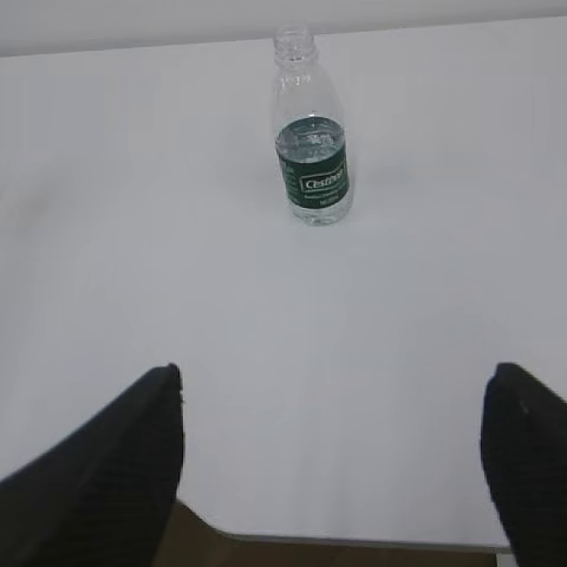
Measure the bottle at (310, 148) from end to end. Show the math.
Actual span ≈ 16.9 cm
Edges: (296, 25), (320, 223)
Span in the image = √((320 - 296)² + (223 - 25)²) = 199 px
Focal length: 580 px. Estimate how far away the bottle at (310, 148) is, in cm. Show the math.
Depth = focal length · actual span / span in the image = 580 · 16.9 / 199 = 49.3 cm
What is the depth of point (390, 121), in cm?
61.2
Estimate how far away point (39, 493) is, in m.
0.074
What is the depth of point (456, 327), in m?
0.446
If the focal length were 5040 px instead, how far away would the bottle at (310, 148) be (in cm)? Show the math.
Depth = focal length · actual span / span in the image = 5040 · 16.9 / 199 = 428.0 cm
